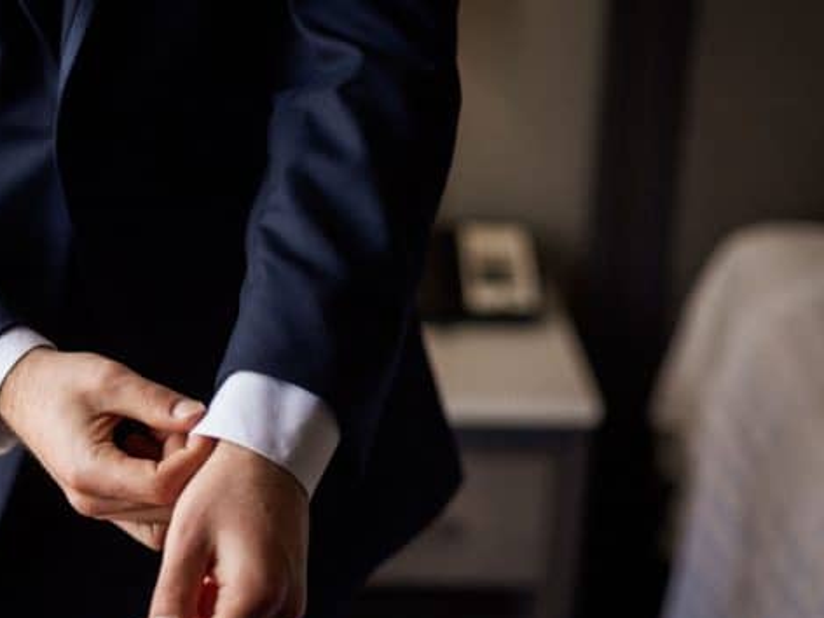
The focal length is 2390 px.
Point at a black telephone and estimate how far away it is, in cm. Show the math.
Position in the image: (480, 274)
Endpoints: (423, 280), (538, 271)
Apparent size = sqrt((538 - 423)^2 + (280 - 271)^2) = 115 px
Actual size ≈ 15.2 cm
Depth = focal length * actual size / apparent size = 2390 * 15.2 / 115 = 315.9 cm
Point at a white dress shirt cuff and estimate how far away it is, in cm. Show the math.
Position in the image: (274, 425)
Endpoints: (215, 395), (332, 453)
Apparent size = sqrt((332 - 215)^2 + (453 - 395)^2) = 131 px
Actual size ≈ 9.4 cm
Depth = focal length * actual size / apparent size = 2390 * 9.4 / 131 = 171.5 cm
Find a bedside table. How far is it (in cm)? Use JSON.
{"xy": [486, 547], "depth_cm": 297.4}
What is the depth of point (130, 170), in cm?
183.0
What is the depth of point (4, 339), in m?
1.75
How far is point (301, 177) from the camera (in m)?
1.80
